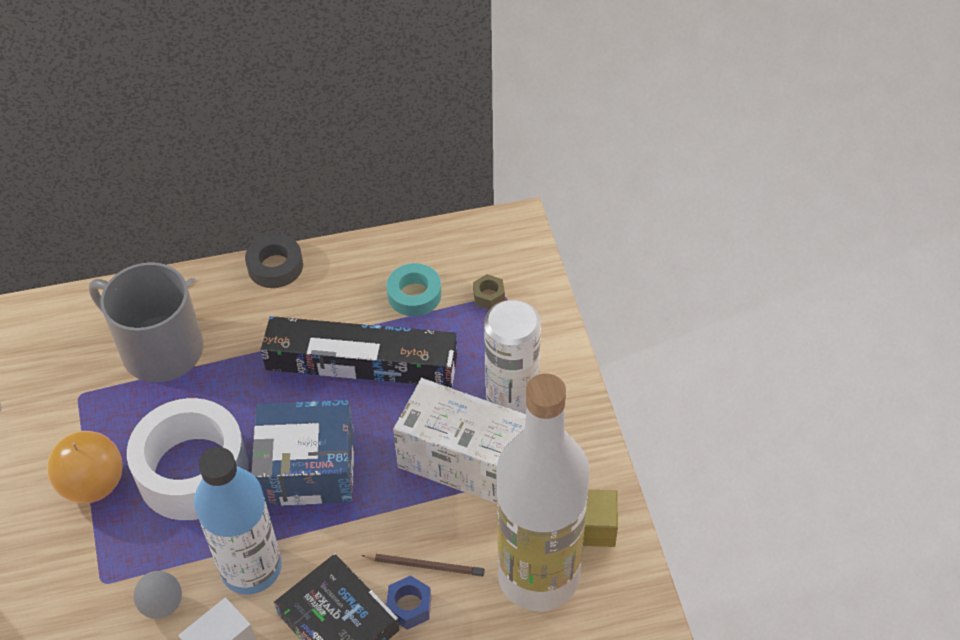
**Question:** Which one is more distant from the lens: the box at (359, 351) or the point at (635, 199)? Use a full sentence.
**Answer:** Between the box at (359, 351) and the point at (635, 199), the greater distance from the camera belongs to the point at (635, 199).

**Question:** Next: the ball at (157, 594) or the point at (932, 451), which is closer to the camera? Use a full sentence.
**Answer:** Of the ball at (157, 594) and the point at (932, 451), nearest the camera position is the ball at (157, 594).

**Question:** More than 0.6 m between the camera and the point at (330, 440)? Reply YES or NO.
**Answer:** YES

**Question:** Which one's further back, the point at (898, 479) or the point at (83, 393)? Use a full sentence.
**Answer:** In this photo, of the point at (898, 479) and the point at (83, 393), the more distant one is the point at (898, 479).

